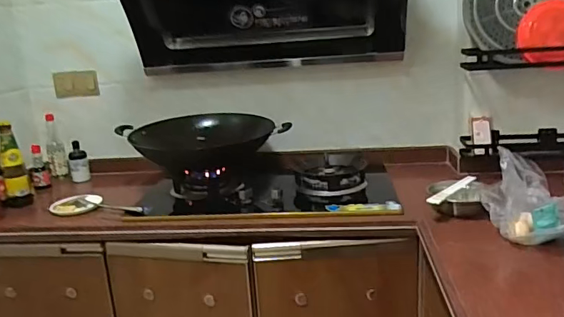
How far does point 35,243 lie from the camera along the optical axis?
4.483ft

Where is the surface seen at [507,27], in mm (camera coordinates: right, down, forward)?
(645, -375, 1347)

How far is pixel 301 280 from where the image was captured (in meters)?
1.260

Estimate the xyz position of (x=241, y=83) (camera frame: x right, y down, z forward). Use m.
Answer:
(-0.158, -0.294, 1.838)

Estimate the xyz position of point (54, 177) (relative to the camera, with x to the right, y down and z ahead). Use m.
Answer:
(-0.834, 0.069, 1.725)

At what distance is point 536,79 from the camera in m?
1.415

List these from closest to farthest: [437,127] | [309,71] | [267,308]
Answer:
[267,308]
[437,127]
[309,71]

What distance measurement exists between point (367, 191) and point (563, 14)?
29.55 inches

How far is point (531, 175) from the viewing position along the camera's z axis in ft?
3.629

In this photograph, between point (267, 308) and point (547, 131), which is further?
point (547, 131)

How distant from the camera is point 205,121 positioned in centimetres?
161.5

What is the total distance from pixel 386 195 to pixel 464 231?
31.4 cm

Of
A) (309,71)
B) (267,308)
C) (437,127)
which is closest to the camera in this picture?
(267,308)

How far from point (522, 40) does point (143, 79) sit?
1.247 metres

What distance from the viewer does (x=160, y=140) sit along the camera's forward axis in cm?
150.2

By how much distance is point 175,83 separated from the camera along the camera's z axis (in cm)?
176.8

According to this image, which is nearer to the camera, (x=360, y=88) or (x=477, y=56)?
(x=477, y=56)

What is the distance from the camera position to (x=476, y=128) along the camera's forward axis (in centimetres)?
146.8

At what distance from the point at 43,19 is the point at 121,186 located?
0.622m

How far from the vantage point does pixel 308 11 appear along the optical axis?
1865mm

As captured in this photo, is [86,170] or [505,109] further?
[86,170]

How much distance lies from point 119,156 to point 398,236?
1.114 m

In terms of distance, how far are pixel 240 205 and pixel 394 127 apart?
657mm
